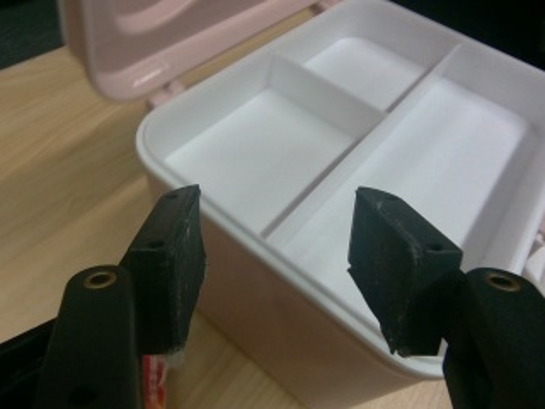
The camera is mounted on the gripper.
How far away from the viewer does the spot at x=375, y=256 sit, in cm?
9.1 cm
Which sits further from the lens, the spot at x=106, y=43 or the white tray at x=401, y=162?
the white tray at x=401, y=162
How far is the spot at x=189, y=374 from me, looking through this camera, in cm?
22.4 cm
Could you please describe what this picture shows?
A pair of black gripper jaws is held in front of an open pale pink box with a white divided tray inside, on a light wood-look surface.
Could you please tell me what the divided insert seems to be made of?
It seems to be plastic.
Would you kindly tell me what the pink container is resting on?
A light wood-look surface.
what is distance of the spot at x=532, y=300 to the camera
Give it in cm.
6.8 cm
